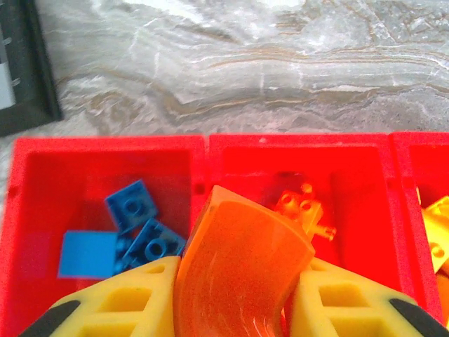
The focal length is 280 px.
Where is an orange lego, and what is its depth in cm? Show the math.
Position in the image: (247, 254)
Edge pixels: (184, 256), (287, 296)
Span in the image = √((287 - 184)² + (296 - 256)²) = 110 px
Real span ≈ 3.0 cm
Distance = focal length · real span / span in the image = 280 · 3.0 / 110 = 7.6 cm
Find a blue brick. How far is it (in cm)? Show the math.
Position in the image: (91, 254)
Edge pixels: (61, 253), (122, 255)
Span in the image = √((122 - 61)² + (255 - 253)²) = 61 px
Real span ≈ 4.3 cm
Distance = focal length · real span / span in the image = 280 · 4.3 / 61 = 19.7 cm
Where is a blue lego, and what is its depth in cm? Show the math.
Position in the image: (131, 206)
Edge pixels: (112, 216), (151, 197)
Span in the image = √((151 - 112)² + (216 - 197)²) = 43 px
Real span ≈ 3.2 cm
Distance = focal length · real span / span in the image = 280 · 3.2 / 43 = 20.8 cm
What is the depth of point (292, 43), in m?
0.28
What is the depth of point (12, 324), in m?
0.16
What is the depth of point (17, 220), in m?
0.16
